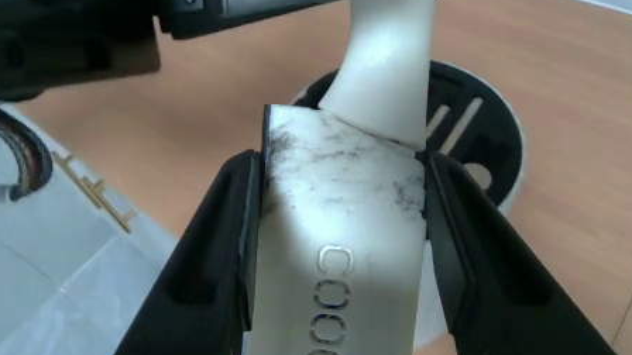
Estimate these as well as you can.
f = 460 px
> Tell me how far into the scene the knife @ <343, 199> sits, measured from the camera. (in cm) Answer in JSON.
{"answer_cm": 11.9}
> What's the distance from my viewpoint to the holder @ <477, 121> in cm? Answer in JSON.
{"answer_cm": 27.8}
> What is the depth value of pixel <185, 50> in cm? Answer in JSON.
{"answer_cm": 68.3}
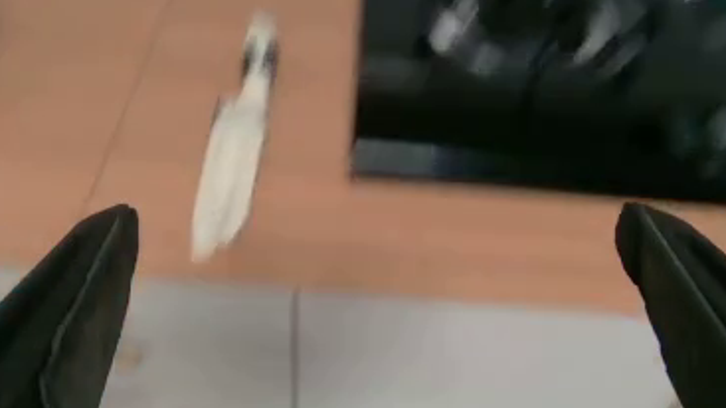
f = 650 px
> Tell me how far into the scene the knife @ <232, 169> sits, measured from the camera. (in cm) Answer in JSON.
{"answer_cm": 48.5}
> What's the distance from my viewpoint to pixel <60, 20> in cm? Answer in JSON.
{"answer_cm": 59.2}
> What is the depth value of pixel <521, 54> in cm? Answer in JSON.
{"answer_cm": 62.0}
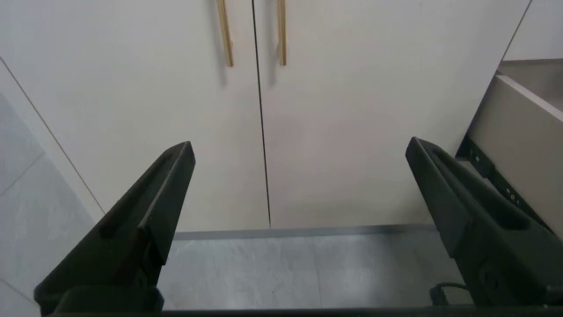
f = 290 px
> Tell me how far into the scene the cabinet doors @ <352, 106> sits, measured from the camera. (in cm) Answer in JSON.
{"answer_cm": 52.8}
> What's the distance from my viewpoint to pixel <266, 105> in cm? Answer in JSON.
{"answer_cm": 52.0}
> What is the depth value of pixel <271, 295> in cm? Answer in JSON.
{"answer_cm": 75.1}
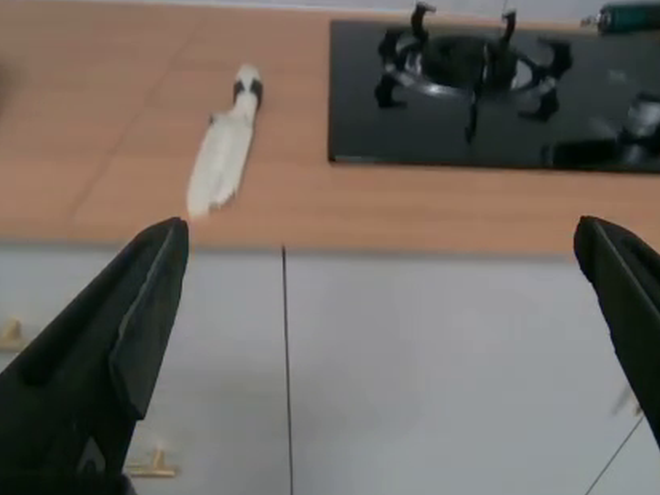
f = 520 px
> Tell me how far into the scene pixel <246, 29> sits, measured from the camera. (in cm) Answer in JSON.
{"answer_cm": 69.7}
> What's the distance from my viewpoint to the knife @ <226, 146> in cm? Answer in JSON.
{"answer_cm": 44.5}
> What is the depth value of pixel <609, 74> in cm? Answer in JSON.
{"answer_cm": 63.2}
